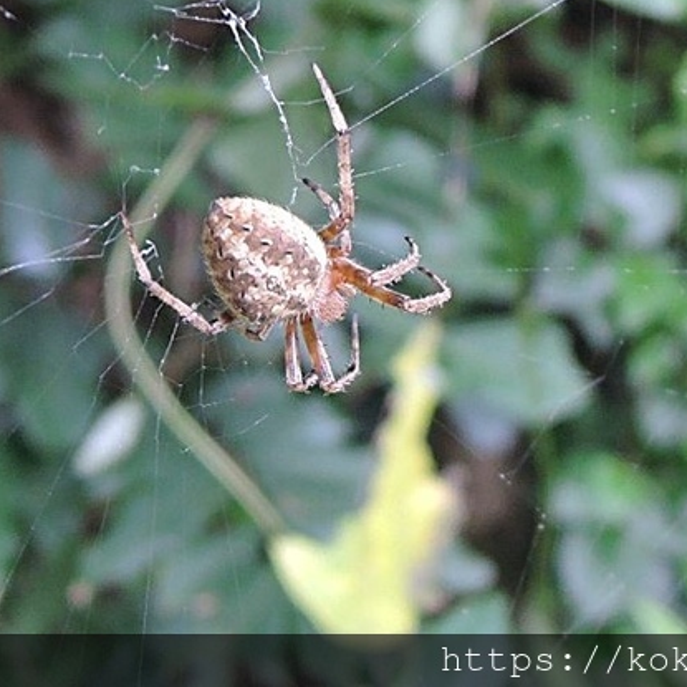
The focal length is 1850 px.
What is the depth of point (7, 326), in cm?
20.9
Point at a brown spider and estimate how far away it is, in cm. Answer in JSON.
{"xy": [292, 270], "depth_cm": 21.7}
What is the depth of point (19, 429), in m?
0.21
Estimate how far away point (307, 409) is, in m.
0.21
